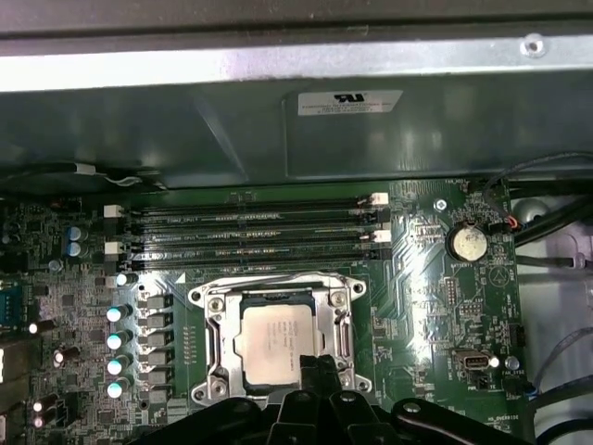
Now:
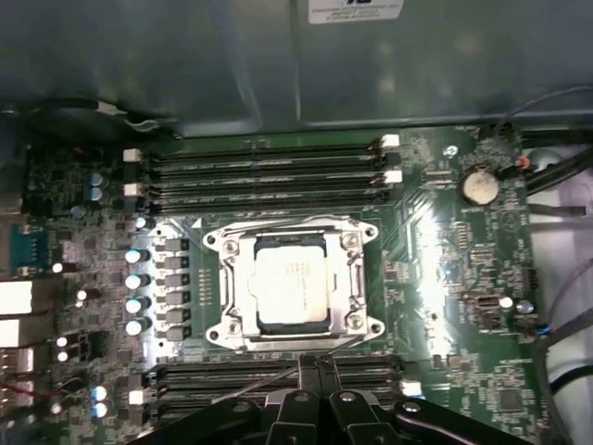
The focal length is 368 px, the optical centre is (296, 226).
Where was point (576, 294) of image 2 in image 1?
[562, 346]
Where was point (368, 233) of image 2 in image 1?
[356, 289]
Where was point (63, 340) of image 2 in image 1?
[39, 406]
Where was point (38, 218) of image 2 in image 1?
[12, 272]
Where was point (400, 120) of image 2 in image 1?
[390, 175]
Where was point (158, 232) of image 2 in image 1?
[141, 287]
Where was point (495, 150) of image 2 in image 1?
[483, 204]
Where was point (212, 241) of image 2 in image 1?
[197, 297]
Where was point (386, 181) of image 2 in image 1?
[375, 240]
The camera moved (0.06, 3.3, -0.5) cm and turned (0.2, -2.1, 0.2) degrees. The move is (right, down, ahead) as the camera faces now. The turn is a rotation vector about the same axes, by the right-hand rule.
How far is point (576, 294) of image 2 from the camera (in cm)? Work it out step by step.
In image 1: (562, 346)
Lens distortion: small
Corrected for the turn = (562, 346) rotated by (-0.2, 2.1, -0.2) degrees = (584, 350)
Parallax in y = 350 - 294 = 56 px
Pixels from centre = 350 - 226 = 124 px
Depth = (focal length * move down - pixels from centre * move ahead) / parallax = (368 * 3.3 - 124 * (-0.5)) / 56 = (1214.4 - (-62)) / 56 = 1276.4 / 56 = 22.8 cm
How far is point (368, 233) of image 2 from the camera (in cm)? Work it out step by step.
In image 1: (356, 289)
Lens distortion: small
Corrected for the turn = (356, 289) rotated by (-0.2, 2.1, -0.2) degrees = (370, 291)
Parallax in y = 291 - 233 = 58 px
Pixels from centre = 291 - 226 = 65 px
Depth = (focal length * move down - pixels from centre * move ahead) / parallax = (368 * 3.3 - 65 * (-0.5)) / 58 = (1214.4 - (-32.5)) / 58 = 1246.9 / 58 = 21.5 cm
